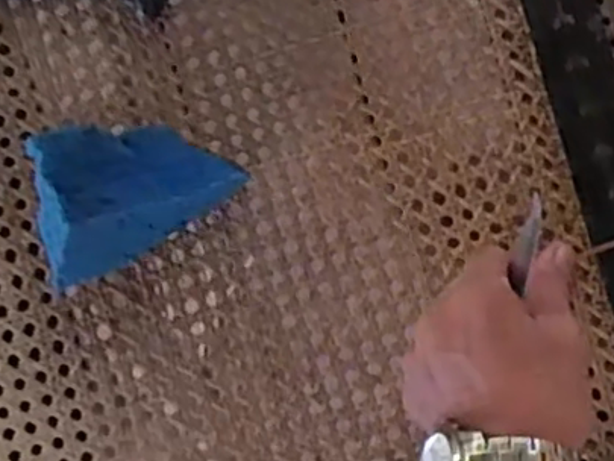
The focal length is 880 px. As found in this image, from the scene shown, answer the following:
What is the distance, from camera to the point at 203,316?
49.0 cm

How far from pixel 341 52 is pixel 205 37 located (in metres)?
0.077

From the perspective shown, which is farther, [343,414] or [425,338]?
[343,414]

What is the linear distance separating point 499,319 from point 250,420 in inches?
6.40

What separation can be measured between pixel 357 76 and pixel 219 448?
0.716ft

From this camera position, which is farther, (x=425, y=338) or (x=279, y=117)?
(x=279, y=117)

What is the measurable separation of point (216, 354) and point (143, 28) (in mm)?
183

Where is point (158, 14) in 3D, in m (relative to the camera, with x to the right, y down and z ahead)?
(-0.081, -0.119, 0.491)

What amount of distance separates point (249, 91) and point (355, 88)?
0.059 meters

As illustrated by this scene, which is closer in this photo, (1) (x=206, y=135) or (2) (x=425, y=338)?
(2) (x=425, y=338)

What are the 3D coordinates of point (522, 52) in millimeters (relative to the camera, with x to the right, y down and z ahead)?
(120, -99, 477)

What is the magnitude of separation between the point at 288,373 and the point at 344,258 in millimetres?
70

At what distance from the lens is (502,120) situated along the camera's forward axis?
477mm

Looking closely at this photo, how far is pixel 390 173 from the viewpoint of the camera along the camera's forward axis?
1.577 ft

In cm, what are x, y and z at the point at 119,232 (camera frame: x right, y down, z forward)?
(-9.4, 0.1, 45.3)

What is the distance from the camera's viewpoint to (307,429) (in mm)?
482

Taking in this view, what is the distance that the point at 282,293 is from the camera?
0.488 meters

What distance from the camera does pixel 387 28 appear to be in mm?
489

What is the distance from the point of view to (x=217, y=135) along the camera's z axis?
0.491 meters

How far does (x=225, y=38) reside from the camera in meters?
0.497

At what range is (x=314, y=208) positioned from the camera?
488 millimetres
